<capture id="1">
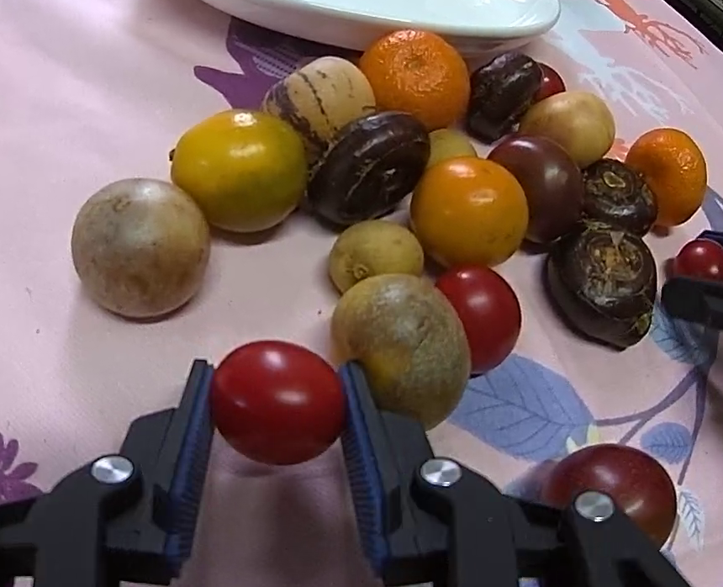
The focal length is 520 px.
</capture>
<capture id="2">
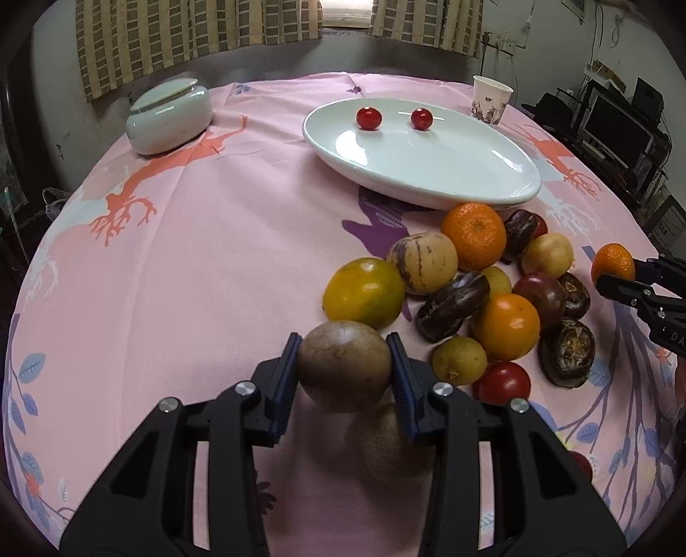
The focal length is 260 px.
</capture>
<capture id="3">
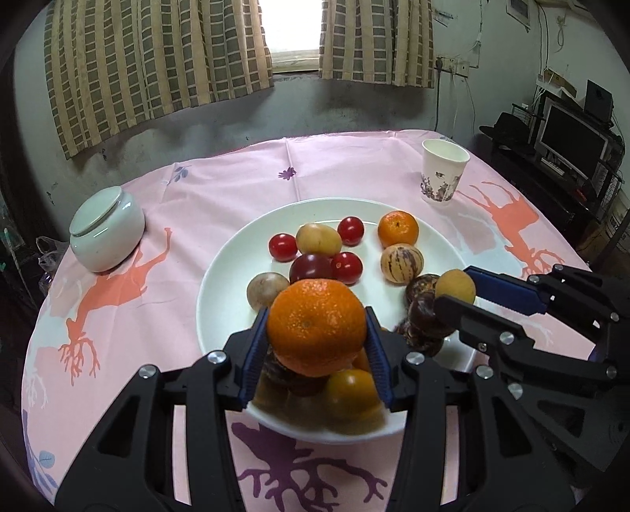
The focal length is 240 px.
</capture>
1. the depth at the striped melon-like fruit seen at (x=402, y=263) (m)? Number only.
0.207
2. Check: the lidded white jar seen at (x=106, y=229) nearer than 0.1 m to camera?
no
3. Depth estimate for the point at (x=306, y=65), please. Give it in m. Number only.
0.697
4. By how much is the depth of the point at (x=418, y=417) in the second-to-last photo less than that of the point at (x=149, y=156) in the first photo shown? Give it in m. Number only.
0.105
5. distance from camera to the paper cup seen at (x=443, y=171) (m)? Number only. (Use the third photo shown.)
0.279
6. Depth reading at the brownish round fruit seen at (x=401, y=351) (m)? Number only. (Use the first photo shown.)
0.118
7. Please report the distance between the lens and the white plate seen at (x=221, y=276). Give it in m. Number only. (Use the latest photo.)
0.223
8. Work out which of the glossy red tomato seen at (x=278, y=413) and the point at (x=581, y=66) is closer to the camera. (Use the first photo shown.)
glossy red tomato seen at (x=278, y=413)
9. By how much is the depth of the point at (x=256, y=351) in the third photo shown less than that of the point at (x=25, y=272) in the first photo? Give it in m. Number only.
0.048
